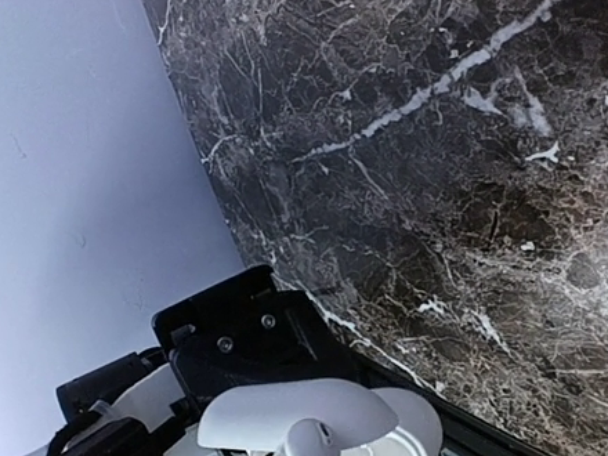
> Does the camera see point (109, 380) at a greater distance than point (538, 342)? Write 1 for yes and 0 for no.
1
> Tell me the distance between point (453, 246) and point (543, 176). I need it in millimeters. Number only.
76
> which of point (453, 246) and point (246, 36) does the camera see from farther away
point (246, 36)
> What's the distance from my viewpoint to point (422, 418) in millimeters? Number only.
116
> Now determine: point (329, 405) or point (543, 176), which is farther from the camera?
point (543, 176)
